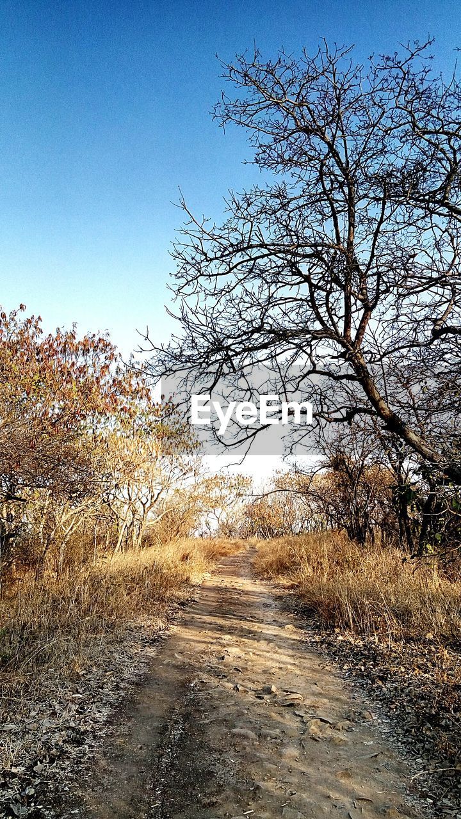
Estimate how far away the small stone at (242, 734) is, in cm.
365.6
